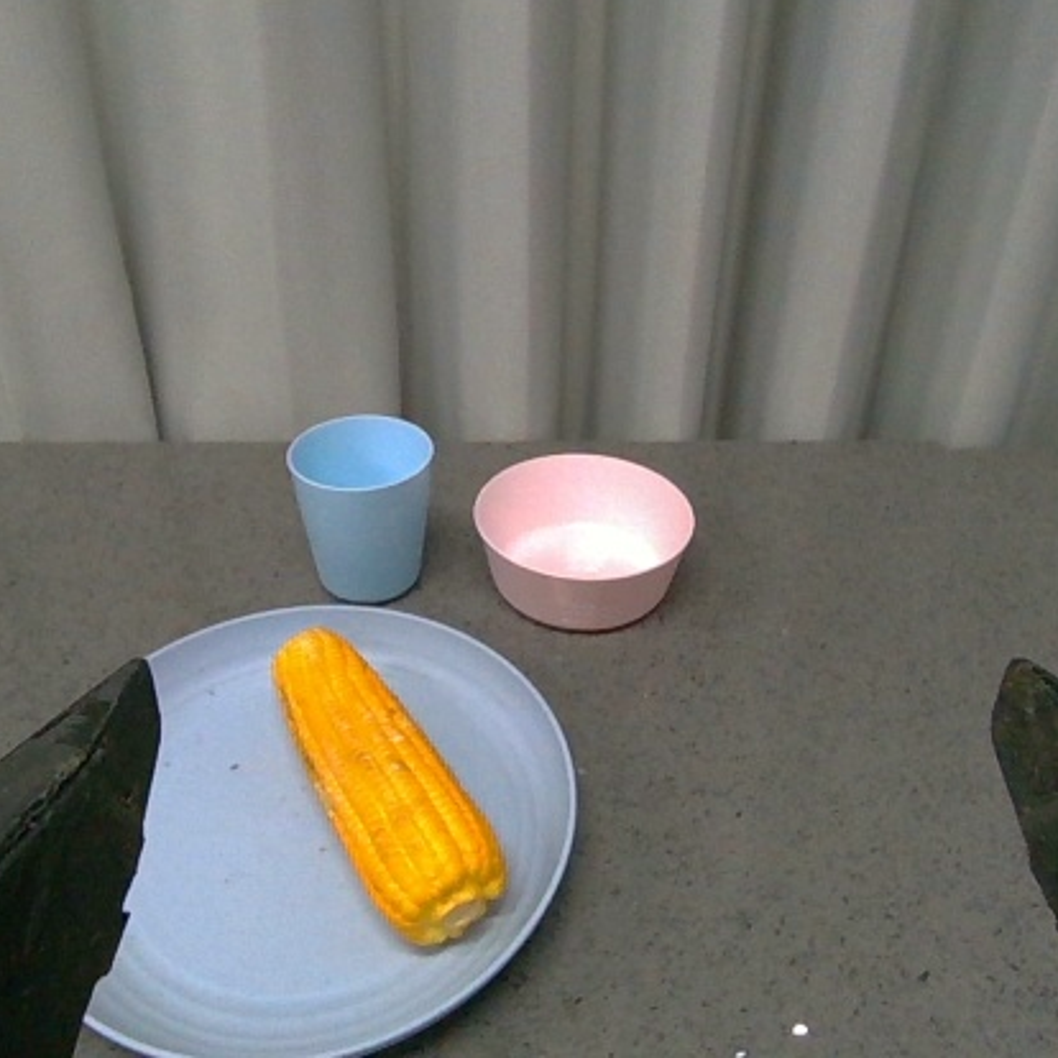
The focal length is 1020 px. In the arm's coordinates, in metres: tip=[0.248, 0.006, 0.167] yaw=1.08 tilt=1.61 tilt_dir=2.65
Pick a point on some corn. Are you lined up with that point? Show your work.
Corn: pixel (415, 834)
Going straight down, the gripper lands: below the image
Gap right in the image ≈ -0.035 m
Gap up in the image ≈ 0.184 m
Image right, in the arm's axes = (cos(yaw), sin(yaw)) = (cos(1.08), sin(1.08)) = (0.471, 0.882)
Image up, in the arm's axes = (-sin(yaw), cos(yaw)) = (-0.882, 0.471)
Move = gap right × image right + gap up × image up = -0.035 × (0.471, 0.882) + 0.184 × (-0.882, 0.471) = (-0.179, 0.056) m
Goal = tip + move = (0.248, 0.006) + (-0.179, 0.056) = (0.069, 0.062) m
Distance to move = √((-0.179)² + 0.056²) = 0.188 m
Lined up (within 0.02 m)? 0.188 ≥ 0.02, so no
